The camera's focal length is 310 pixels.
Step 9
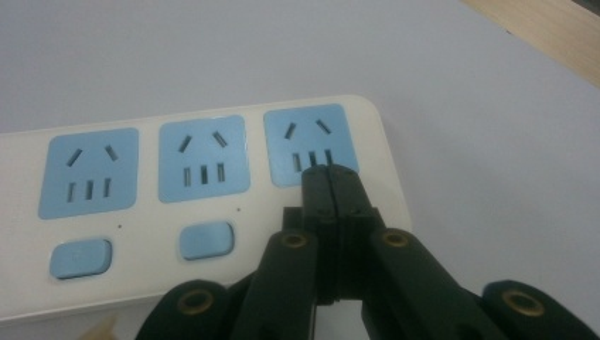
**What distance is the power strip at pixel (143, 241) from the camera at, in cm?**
~10.8 centimetres.

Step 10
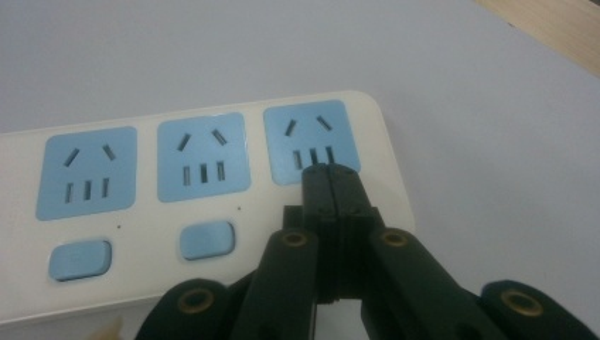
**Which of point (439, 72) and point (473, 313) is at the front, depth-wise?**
Point (473, 313).

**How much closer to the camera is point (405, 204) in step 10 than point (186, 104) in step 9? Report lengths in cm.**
4.9 centimetres.

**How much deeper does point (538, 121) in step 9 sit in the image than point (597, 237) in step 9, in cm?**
~2.5 centimetres.

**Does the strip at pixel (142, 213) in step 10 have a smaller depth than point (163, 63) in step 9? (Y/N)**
Y.

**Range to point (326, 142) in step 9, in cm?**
~12.6 centimetres.

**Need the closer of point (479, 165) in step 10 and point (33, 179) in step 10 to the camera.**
Point (33, 179) in step 10.

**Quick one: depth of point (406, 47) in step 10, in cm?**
~18.3 centimetres.

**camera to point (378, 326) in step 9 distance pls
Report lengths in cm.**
~6.8 centimetres.

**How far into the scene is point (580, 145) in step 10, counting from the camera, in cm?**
~16.2 centimetres.

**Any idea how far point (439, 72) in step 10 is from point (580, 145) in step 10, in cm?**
~8.2 centimetres.

